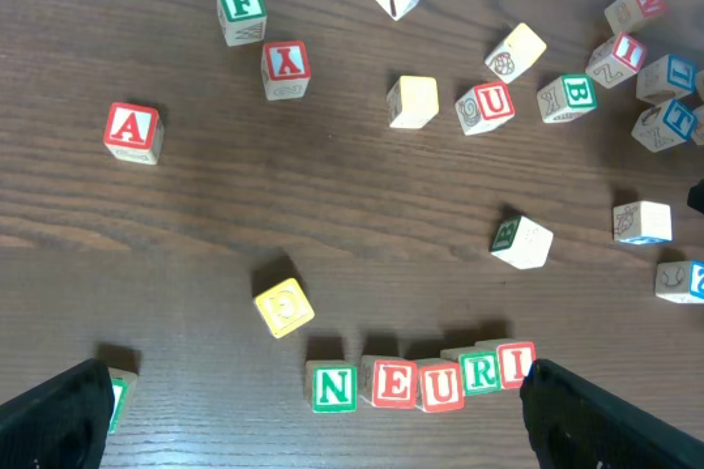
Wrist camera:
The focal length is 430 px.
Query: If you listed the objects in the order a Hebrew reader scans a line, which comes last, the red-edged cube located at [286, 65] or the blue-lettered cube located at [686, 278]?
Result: The red-edged cube.
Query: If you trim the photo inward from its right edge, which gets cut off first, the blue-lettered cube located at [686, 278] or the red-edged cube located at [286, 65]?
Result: The blue-lettered cube.
